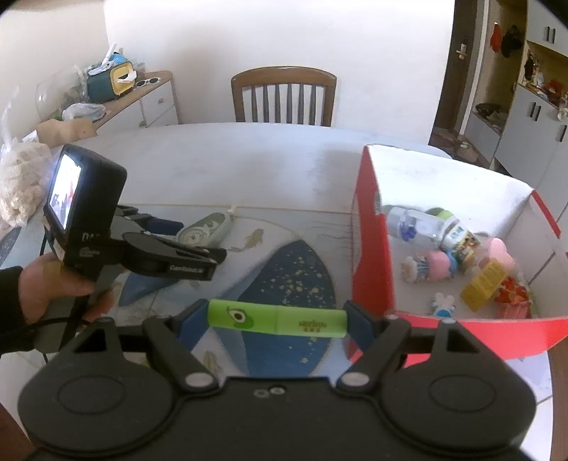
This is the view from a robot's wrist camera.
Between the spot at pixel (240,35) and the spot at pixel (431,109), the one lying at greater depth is the spot at pixel (431,109).
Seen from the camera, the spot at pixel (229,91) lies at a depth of 43 inches.
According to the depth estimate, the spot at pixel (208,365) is 9 inches from the camera.
